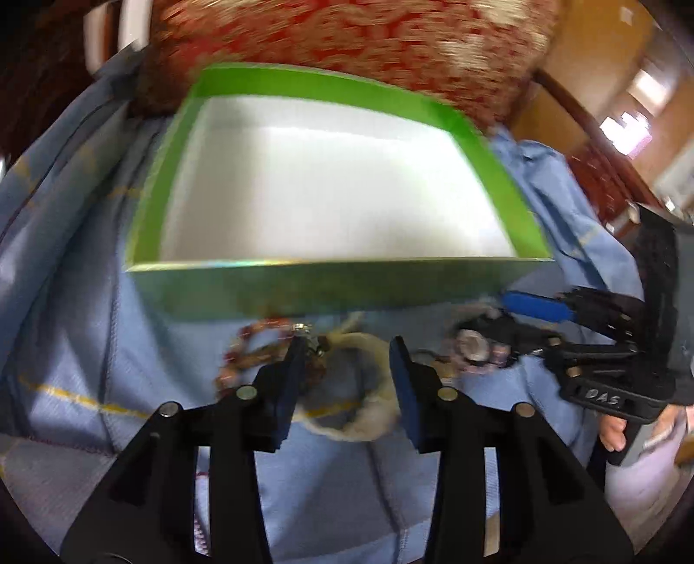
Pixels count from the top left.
Give the 3D distance separating the point at (440,278) and the point at (162,207). In centimetres, please. Leave out the unit.
=> 17.5
What's the z-distance of the point at (162,207) from the camera in centimetres? Leave out the unit.
=> 12.6
What is the depth value of the point at (332,49) in centimetres? Leave out the unit.
=> 18.4
What's the distance between the point at (179,241) and the point at (332,49) in centimetres? Leave out the unit.
=> 21.6
Can you measure the point at (431,159) to the point at (253,250) in centimetres? Leave out the unit.
=> 25.2
Report the depth value at the point at (440,278). In centimetres, please. Leave out the unit.
=> 15.9
